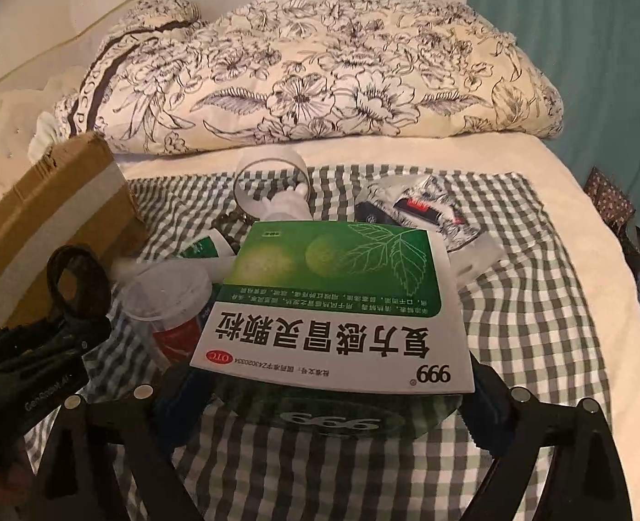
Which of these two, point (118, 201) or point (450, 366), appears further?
point (118, 201)

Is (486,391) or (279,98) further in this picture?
(279,98)

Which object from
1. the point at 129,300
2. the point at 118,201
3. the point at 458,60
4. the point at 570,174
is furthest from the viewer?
the point at 458,60

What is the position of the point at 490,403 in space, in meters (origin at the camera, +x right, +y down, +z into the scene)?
(0.051, 0.043, 0.066)

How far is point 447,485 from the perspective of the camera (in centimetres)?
12.2

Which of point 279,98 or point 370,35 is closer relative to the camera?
point 279,98

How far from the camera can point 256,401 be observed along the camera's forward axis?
9.4 cm

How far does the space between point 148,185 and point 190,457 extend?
1.304 feet

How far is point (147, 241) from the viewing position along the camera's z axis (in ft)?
1.015

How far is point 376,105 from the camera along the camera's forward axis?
0.374 m

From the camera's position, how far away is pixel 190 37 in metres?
0.404

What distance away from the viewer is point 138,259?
0.289 m

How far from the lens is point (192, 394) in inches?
3.15

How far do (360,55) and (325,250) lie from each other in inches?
16.73

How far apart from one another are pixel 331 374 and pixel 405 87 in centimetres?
42.8

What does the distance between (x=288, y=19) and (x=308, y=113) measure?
32.3 centimetres

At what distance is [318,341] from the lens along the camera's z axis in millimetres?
86

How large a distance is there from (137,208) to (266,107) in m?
0.240

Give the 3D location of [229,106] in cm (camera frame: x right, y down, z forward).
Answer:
(-14.7, -24.2, 38.6)

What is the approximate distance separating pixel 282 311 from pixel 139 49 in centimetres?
69.8

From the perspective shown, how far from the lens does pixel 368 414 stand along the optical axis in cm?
8.9

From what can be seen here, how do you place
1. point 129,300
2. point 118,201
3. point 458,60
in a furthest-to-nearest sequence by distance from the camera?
point 458,60, point 118,201, point 129,300

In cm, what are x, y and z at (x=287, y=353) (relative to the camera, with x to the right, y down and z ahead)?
(-1.0, 2.8, 8.3)
